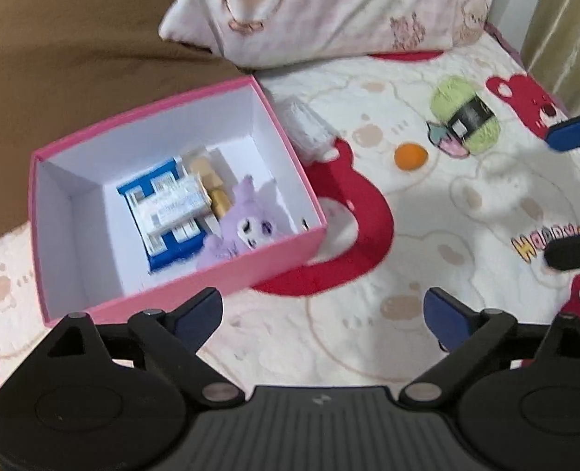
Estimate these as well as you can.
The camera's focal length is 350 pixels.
The straight-line distance between the surface at (x=501, y=204) and the surface at (x=251, y=244) is 358 millimetres.
Going straight from the surface at (x=74, y=124) to the surface at (x=133, y=147) covers 87 millimetres.
The surface at (x=251, y=244) has a depth from the camera of 363 millimetres.
